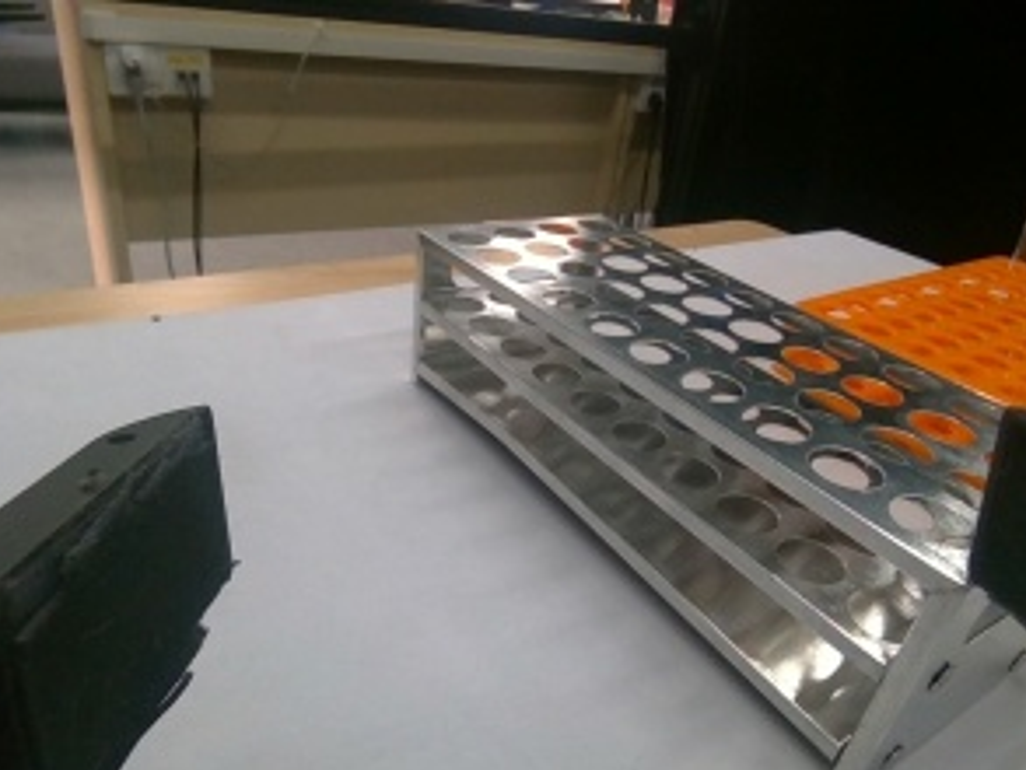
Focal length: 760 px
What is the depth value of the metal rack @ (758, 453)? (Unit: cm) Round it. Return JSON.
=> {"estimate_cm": 20}
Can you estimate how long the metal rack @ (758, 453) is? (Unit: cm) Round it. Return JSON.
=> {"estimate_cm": 25}
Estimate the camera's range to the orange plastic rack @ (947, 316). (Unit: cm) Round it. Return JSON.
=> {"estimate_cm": 39}
